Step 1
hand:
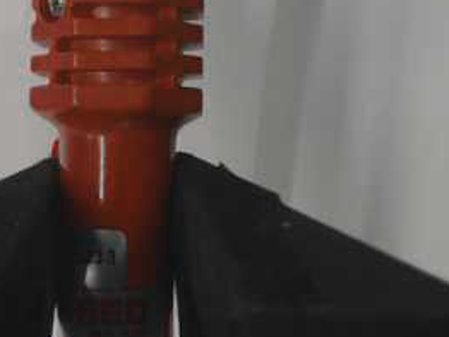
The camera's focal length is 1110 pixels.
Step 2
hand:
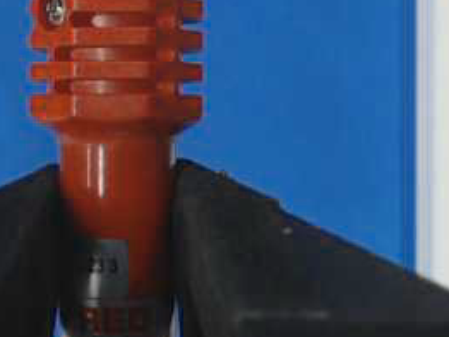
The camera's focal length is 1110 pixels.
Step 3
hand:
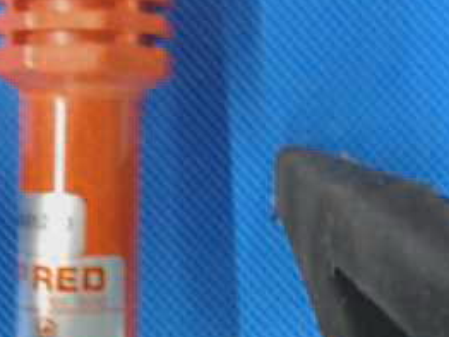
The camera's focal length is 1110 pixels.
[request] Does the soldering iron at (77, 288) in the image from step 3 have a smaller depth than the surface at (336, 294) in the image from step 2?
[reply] no
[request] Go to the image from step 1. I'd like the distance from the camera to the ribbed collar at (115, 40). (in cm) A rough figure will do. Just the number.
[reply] 15
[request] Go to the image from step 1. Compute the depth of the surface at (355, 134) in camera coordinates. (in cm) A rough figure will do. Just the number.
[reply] 23
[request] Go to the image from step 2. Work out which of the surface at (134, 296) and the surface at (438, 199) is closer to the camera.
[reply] surface at (134, 296)
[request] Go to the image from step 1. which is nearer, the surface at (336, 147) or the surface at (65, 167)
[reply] surface at (65, 167)
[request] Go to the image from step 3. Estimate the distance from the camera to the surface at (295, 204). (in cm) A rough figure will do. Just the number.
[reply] 15
